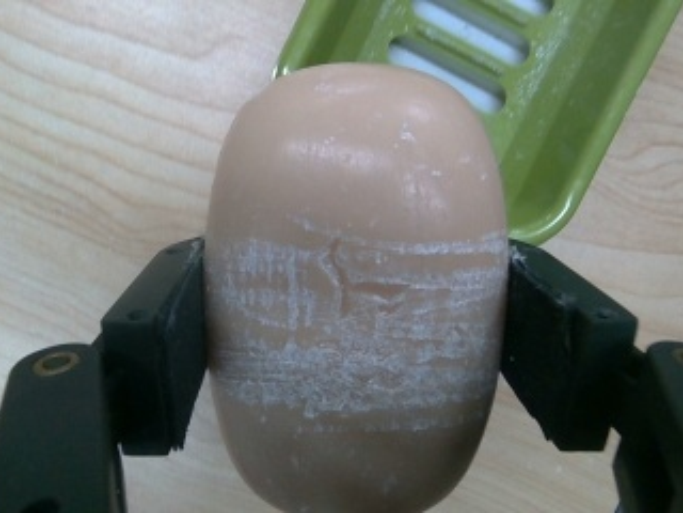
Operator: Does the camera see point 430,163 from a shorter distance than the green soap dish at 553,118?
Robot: yep
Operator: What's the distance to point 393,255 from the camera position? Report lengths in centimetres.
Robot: roughly 6.8cm
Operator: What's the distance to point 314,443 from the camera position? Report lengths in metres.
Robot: roughly 0.078m
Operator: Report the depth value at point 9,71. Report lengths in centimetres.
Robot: roughly 15.0cm
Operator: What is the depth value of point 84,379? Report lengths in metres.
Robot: roughly 0.061m
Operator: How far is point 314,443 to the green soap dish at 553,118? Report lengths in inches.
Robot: roughly 5.0in
